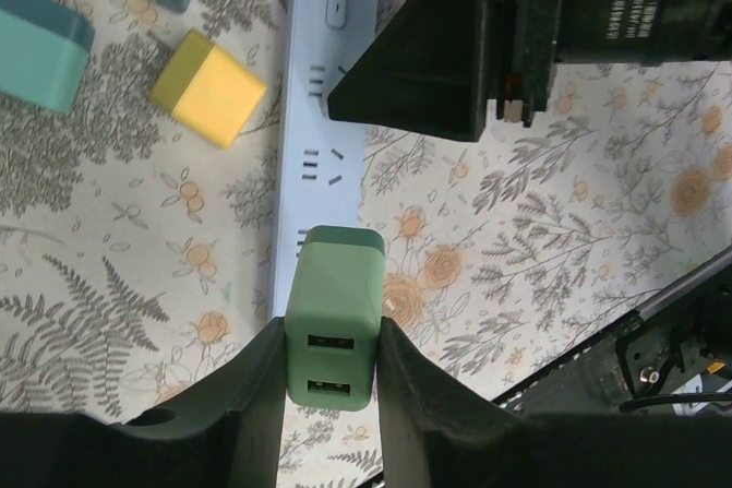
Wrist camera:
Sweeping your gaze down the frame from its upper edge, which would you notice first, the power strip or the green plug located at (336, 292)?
The power strip.
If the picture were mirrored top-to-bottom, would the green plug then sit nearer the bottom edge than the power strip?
No.
